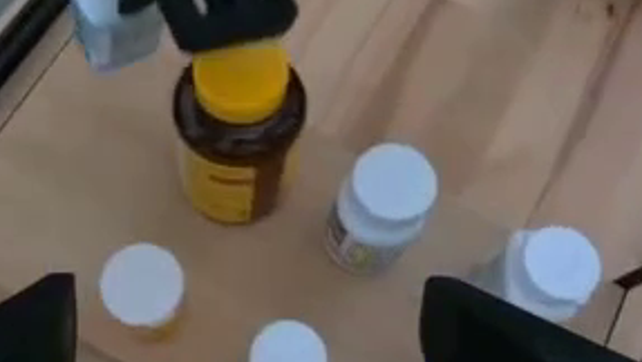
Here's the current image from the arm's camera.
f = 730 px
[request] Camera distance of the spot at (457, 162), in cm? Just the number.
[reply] 55.2
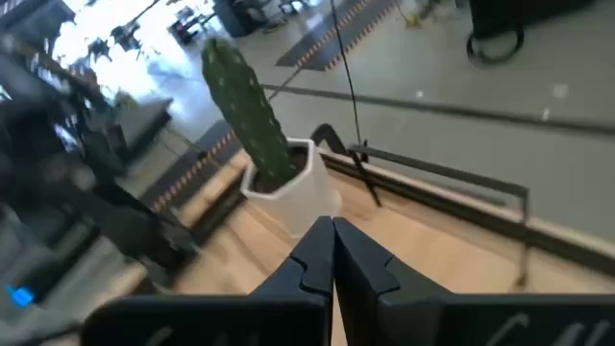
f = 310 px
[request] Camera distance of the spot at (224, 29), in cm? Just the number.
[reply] 430.9
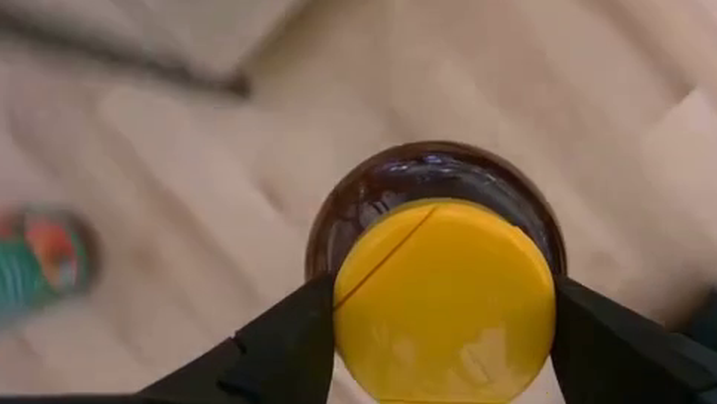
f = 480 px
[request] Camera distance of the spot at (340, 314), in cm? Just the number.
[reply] 9.9
